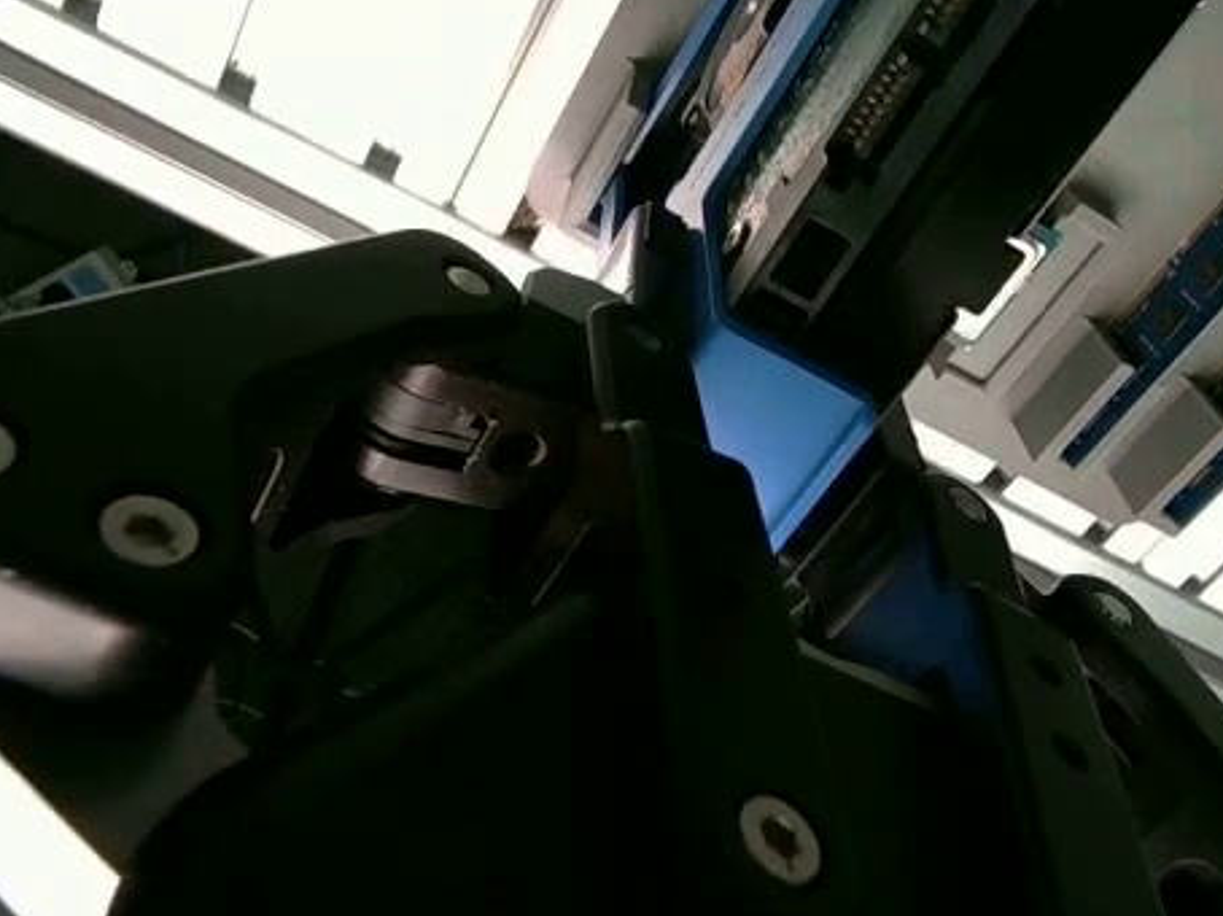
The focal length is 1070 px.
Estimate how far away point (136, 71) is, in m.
0.265
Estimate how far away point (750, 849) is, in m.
0.063
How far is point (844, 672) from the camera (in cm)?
9.3
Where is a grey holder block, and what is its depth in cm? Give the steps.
Location: (1181, 435)
Opposite edges: (1120, 494), (1208, 403)
Apparent size = √((1208 - 1120)² + (494 - 403)²) = 127 px
Actual size ≈ 3.4 cm
Distance from the camera = focal length · actual size / apparent size = 1070 · 3.4 / 127 = 28.6 cm
